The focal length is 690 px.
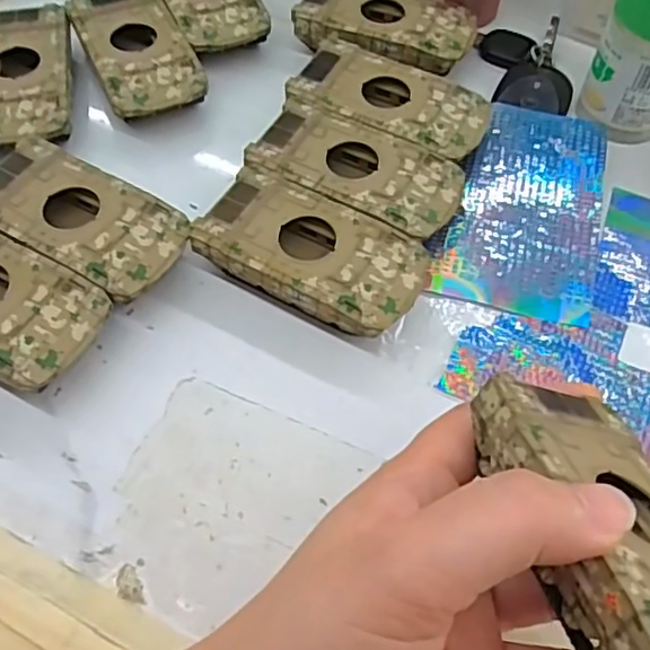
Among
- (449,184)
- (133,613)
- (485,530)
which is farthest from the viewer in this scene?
(449,184)

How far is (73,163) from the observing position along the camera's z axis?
1.042 feet

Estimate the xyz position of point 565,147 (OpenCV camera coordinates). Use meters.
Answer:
(0.122, -0.090, 0.350)

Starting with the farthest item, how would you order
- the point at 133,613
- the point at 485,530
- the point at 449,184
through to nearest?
the point at 449,184 > the point at 133,613 > the point at 485,530

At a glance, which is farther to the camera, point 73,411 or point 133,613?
point 73,411

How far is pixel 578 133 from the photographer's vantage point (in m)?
0.353

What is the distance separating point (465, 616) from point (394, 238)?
160mm

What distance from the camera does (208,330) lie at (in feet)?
0.983

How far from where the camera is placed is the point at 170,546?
249 millimetres

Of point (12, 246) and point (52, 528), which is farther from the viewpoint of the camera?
point (12, 246)

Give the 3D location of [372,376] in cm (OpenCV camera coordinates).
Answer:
(2.0, 2.2, 28.9)

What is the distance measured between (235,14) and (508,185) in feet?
0.587

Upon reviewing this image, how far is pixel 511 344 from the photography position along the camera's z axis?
11.73 inches

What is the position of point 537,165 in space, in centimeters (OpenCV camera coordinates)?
(10.7, -8.0, 34.6)

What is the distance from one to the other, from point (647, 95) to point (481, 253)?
11.8 cm

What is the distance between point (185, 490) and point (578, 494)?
156mm

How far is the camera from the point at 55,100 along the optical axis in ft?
1.115

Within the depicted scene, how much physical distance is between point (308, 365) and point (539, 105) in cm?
19.4

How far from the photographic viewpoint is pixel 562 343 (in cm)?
29.8

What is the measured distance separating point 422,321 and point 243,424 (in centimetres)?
9.0

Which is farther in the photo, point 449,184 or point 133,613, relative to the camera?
point 449,184

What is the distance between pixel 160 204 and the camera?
0.307m

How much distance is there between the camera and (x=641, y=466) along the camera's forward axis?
194 millimetres
